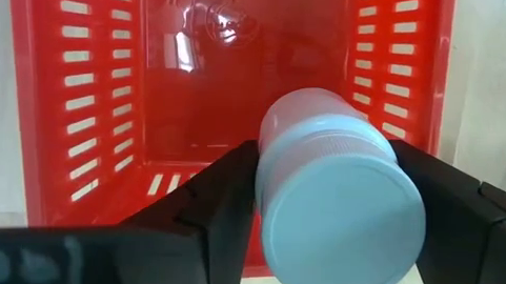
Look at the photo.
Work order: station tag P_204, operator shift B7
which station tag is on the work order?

P_204

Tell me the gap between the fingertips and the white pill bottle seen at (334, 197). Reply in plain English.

The Euclidean distance from the gripper fingertips to the white pill bottle seen at (334, 197) is 4.2 cm.

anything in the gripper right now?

Yes, it's holding a pale container with a light blue, ridged screw cap.

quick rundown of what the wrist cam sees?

Two black gripper fingers are holding a pale container with a light blue cap facing the camera. Behind it is a red plastic basket with slotted sides, otherwise empty as far as I can see. The basket sits on a light-colored surface.

